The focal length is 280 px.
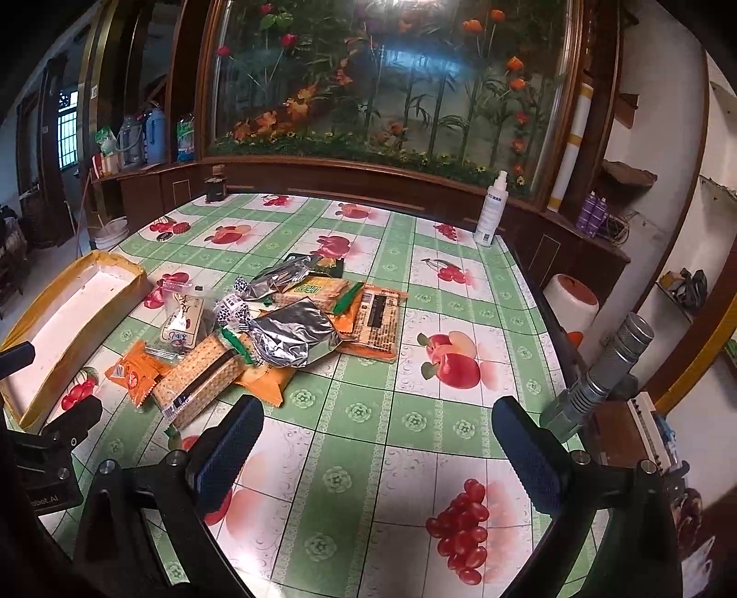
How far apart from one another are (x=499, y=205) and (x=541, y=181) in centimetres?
89.2

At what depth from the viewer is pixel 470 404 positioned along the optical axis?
10.72 inches

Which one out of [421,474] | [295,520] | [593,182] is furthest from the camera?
[593,182]

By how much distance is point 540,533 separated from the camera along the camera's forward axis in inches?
6.55

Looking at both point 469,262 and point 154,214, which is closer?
point 469,262

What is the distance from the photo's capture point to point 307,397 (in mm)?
256

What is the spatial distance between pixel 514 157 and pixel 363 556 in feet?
4.85

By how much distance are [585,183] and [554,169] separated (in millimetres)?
181

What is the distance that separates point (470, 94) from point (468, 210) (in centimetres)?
57.8

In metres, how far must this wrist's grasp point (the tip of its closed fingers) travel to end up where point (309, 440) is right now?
0.13

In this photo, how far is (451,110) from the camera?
1003mm

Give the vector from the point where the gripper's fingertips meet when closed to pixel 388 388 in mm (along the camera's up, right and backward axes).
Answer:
(-35, 11, -146)

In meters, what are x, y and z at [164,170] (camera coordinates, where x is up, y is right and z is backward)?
(0.793, -1.140, -1.058)

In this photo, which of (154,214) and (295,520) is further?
(154,214)

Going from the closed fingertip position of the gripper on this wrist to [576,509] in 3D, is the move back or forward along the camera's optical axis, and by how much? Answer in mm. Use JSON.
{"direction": "back", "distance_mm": 86}

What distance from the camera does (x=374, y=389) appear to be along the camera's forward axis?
0.895 feet

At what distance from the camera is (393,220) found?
58.9cm

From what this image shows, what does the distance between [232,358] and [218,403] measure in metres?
0.05

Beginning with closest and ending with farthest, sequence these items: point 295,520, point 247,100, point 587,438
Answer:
point 295,520 < point 587,438 < point 247,100

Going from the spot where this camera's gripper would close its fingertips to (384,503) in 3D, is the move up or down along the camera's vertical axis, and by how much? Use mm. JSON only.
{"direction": "down", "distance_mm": 111}

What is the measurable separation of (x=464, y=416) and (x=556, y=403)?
0.10 meters

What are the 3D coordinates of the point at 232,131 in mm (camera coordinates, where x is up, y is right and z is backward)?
(983, -756, -1120)

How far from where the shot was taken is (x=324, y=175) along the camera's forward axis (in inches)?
46.76

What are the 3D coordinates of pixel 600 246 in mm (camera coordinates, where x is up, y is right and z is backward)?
(331, 1054, -992)

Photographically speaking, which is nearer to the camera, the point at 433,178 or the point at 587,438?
the point at 587,438

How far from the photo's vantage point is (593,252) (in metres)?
1.05

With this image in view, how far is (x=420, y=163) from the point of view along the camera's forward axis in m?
1.16
